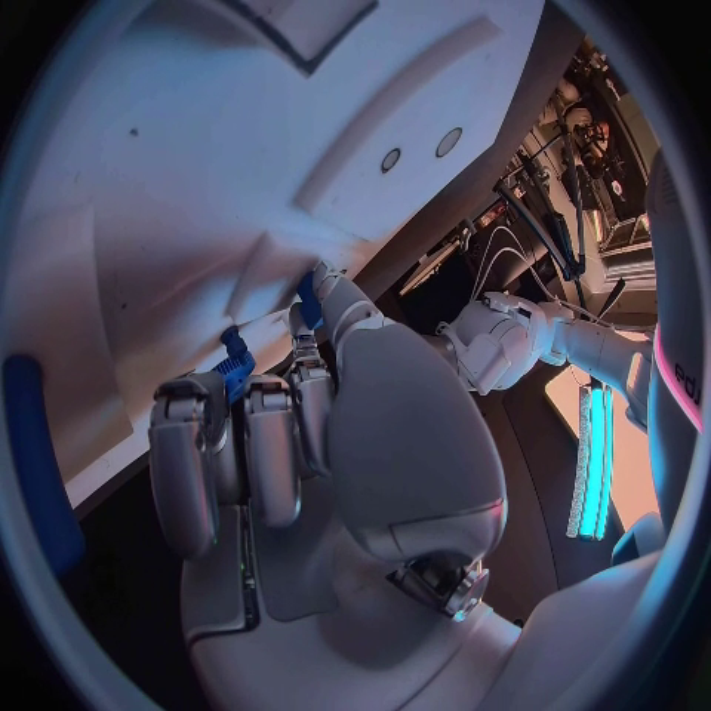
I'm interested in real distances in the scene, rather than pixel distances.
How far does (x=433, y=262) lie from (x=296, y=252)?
1527 millimetres

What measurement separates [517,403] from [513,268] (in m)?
1.474

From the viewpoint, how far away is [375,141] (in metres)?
0.061

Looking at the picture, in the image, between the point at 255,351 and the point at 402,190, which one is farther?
the point at 255,351

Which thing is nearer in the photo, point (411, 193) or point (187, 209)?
point (187, 209)

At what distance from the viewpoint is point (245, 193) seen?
0.175ft

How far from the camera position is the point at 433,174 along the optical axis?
0.114m

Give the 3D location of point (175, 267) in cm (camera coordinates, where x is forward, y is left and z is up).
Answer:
(5.2, 6.2, 2.5)

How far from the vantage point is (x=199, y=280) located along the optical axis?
67 mm

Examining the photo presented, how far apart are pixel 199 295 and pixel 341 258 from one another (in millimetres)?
108

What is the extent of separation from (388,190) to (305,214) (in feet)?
0.171

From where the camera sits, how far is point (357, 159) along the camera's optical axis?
65 mm

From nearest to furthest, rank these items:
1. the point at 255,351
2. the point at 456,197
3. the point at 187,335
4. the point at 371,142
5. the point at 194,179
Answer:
the point at 194,179 < the point at 371,142 < the point at 187,335 < the point at 255,351 < the point at 456,197

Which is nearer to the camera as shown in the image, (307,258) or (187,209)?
(187,209)

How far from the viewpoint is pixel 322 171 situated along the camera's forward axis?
66 mm

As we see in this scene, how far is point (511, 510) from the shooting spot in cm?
111.9

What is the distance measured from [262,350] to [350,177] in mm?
182

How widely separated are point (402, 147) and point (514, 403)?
266.1 cm

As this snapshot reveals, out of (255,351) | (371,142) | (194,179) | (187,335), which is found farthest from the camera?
(255,351)

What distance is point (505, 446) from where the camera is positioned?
5.229 ft

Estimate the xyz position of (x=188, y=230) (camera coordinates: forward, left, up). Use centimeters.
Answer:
(4.7, 5.1, 3.2)

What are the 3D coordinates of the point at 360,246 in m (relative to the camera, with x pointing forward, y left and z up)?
(0.160, -0.009, 0.074)

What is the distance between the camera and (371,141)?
60 mm
